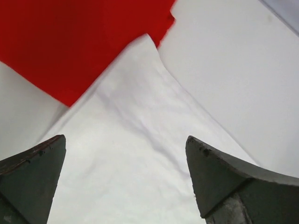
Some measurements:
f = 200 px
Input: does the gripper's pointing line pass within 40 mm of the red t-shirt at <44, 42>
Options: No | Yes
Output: No
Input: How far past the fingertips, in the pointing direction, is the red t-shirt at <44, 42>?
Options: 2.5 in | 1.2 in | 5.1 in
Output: 5.1 in
